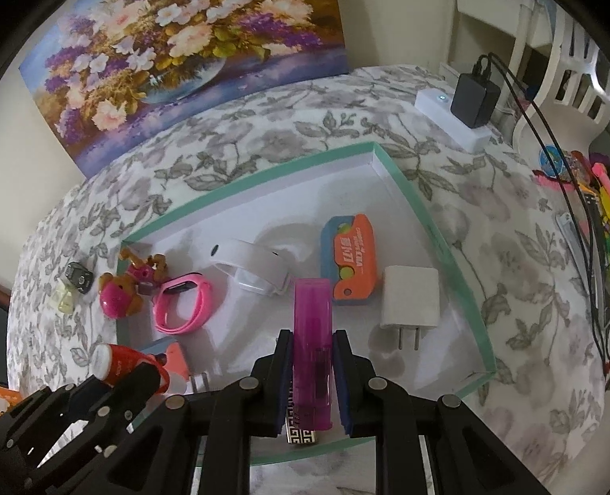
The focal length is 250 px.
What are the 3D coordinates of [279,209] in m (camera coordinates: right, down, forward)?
(-0.024, -0.036, 0.232)

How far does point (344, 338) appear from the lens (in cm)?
10.9

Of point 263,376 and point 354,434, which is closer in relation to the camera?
point 354,434

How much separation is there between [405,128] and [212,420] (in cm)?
33.7

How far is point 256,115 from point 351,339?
1.074 ft

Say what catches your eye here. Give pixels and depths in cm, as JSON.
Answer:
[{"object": "black adapter", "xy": [470, 98], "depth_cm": 19.7}, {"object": "white charger", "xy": [411, 299], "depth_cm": 15.3}, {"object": "purple translucent stick", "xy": [311, 342], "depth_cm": 11.4}]

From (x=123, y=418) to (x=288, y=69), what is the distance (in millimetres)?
477

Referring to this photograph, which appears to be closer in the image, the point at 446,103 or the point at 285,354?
the point at 285,354

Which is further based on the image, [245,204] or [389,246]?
[245,204]

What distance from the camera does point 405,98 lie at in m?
0.307

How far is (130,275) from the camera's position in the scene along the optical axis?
18.1 cm

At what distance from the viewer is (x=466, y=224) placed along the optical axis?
0.663ft

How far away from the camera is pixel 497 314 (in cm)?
15.9

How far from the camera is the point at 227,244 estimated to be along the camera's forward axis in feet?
0.562

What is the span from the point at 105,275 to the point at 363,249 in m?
0.224

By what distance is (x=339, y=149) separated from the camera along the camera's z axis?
22.4 centimetres

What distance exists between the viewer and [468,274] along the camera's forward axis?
18.0 cm

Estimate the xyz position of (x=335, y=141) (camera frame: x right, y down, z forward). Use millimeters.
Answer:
(36, -128, 271)
